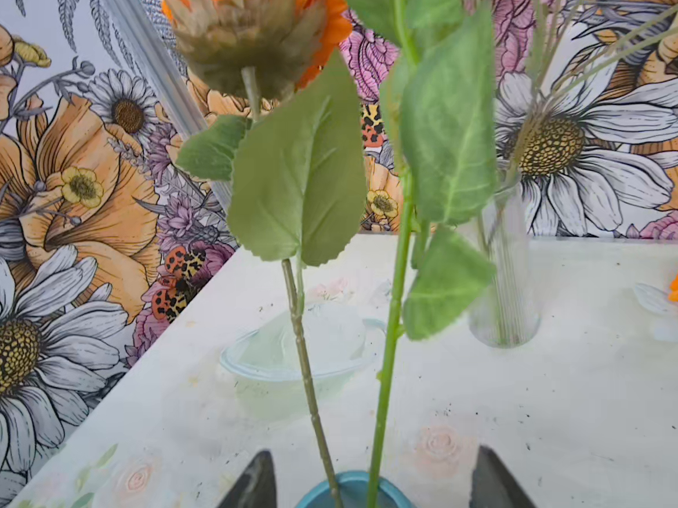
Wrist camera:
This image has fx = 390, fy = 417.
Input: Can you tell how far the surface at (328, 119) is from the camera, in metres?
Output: 0.163m.
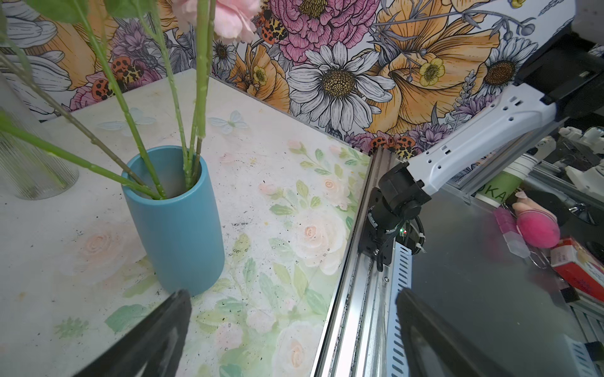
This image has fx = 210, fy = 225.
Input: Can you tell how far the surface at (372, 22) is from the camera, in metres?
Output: 0.554m.
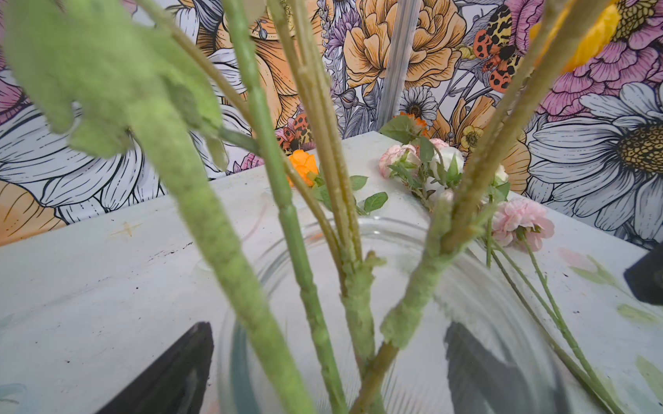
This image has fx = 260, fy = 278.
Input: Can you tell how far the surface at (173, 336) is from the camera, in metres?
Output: 0.252m.
